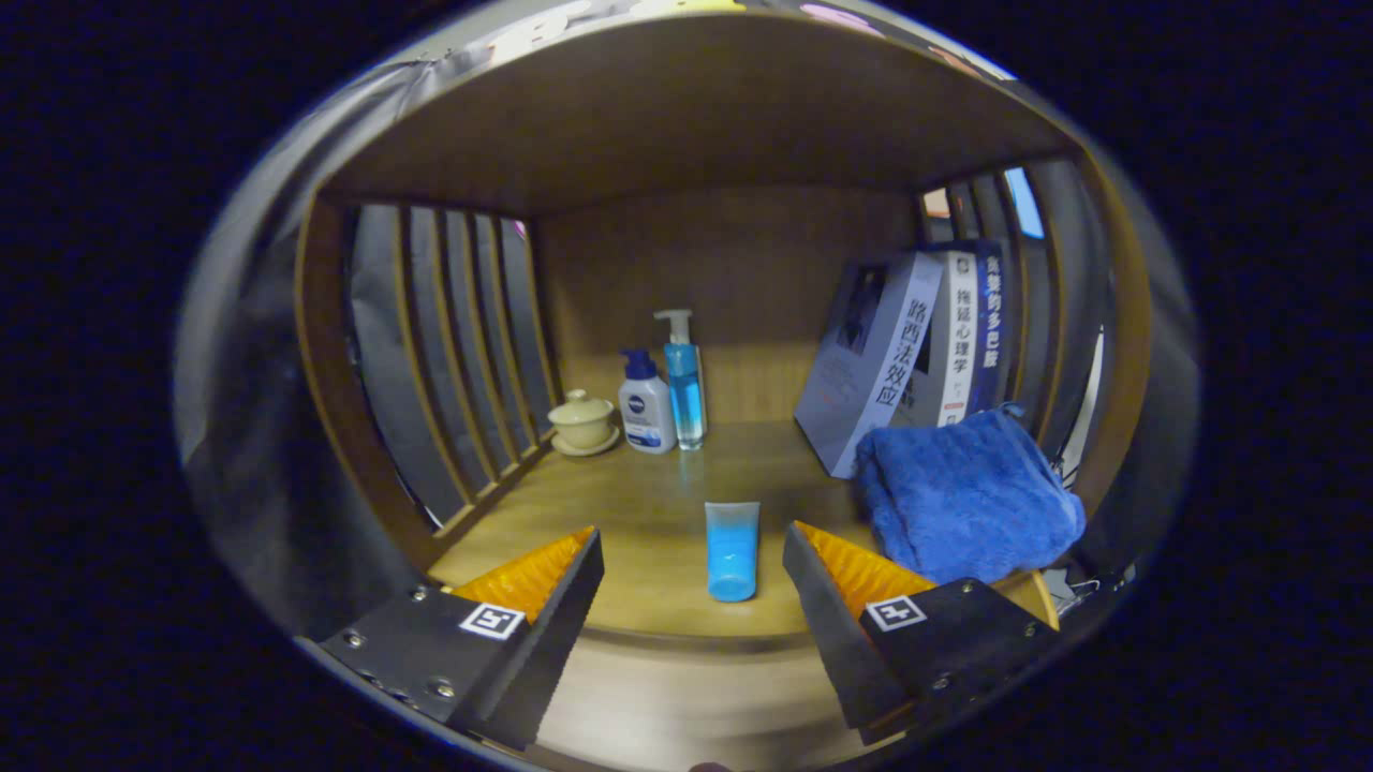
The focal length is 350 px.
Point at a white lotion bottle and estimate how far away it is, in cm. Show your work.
Pixel: (646, 398)
Endpoints: (619, 405), (670, 397)
Size in pixels = sqrt((670 - 619)^2 + (405 - 397)^2) = 52 px
Physical size ≈ 6.3 cm
Depth = focal length * physical size / size in pixels = 350 * 6.3 / 52 = 42.4 cm
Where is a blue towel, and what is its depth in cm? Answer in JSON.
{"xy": [979, 518], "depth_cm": 16.1}
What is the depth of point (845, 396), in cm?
34.4
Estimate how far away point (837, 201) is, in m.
0.37
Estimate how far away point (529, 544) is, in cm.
26.4
